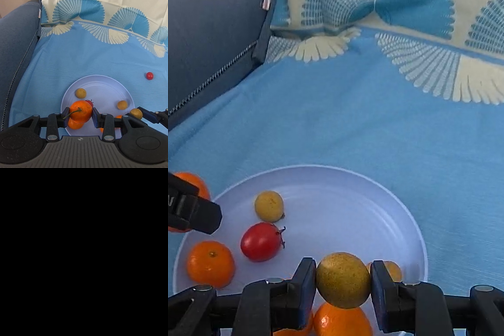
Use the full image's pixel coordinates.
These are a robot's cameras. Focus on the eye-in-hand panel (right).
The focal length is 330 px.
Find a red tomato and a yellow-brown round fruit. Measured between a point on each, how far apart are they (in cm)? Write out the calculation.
Red tomato: at (259, 241), depth ~ 24.9 cm
Yellow-brown round fruit: at (343, 280), depth ~ 12.2 cm
Offset in the image plane ~ 6.6 cm
Depth offset = 24.9 - 12.2 = 12.7 cm
Total distance = sqrt(offset in the image plane**2 + depth offset**2) = sqrt(6.6**2 + 12.7**2) = 14.3 cm
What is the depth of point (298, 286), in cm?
10.3
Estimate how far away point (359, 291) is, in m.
0.122
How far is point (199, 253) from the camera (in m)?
0.234
